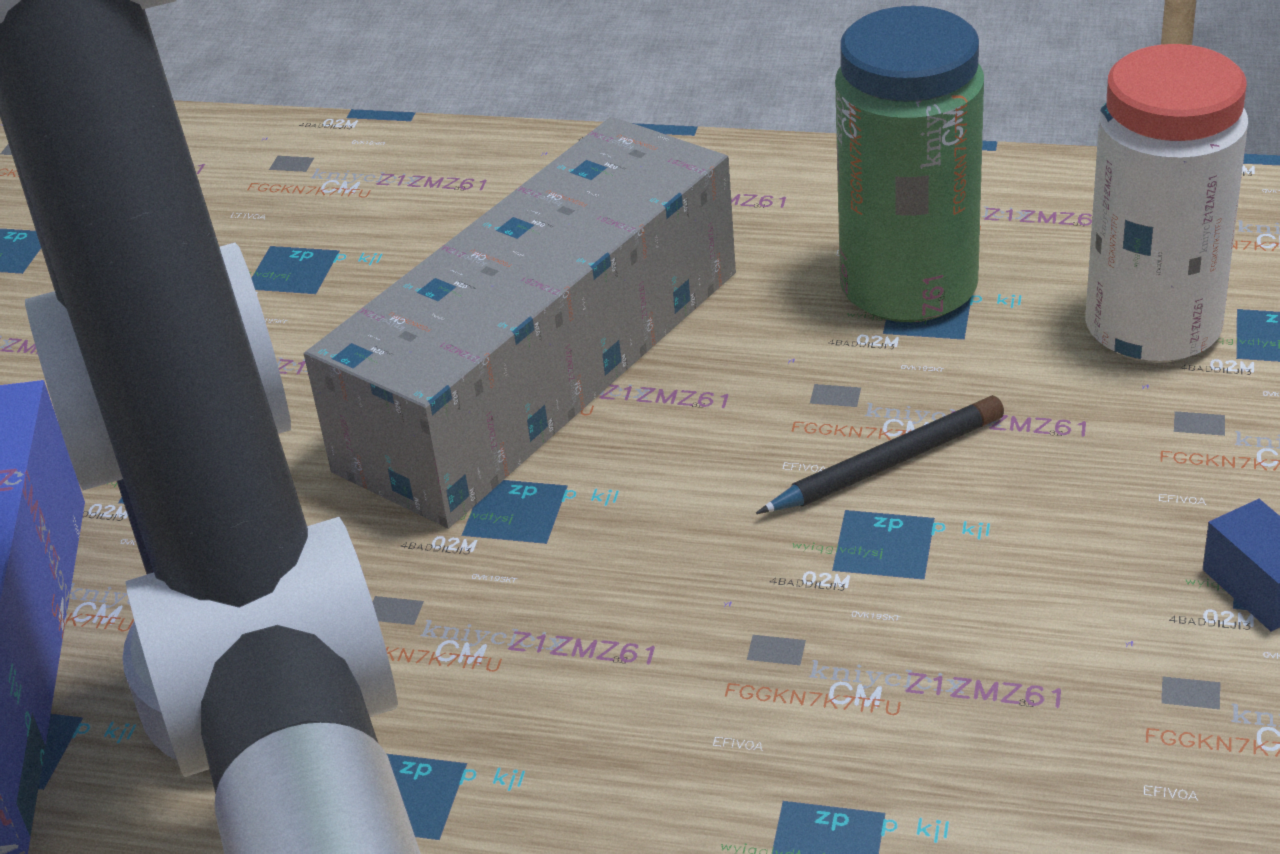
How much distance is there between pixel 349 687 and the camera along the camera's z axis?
0.67m

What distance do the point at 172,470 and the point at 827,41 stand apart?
1913 mm

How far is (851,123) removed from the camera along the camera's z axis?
0.92 meters

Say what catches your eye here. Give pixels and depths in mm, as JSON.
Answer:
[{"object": "pen", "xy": [888, 454], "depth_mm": 895}, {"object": "block", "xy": [1247, 559], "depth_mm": 810}]

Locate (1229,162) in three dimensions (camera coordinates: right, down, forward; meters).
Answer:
(0.244, -0.109, 0.875)

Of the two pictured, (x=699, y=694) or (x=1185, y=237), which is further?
(x=1185, y=237)

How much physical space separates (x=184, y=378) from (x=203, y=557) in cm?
5.8

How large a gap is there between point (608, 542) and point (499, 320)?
0.10 m

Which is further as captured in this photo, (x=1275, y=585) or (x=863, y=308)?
(x=863, y=308)

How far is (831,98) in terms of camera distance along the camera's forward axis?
2390mm

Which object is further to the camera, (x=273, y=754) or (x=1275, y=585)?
(x=1275, y=585)

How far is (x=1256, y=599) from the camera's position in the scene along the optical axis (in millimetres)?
814

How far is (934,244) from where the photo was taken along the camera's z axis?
94.4 centimetres

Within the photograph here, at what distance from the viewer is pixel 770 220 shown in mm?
1051

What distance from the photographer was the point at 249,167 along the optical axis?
1.13 m

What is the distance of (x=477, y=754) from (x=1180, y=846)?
258mm

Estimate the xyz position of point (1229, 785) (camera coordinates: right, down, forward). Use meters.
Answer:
(0.211, 0.129, 0.758)

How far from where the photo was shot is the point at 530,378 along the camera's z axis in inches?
35.65
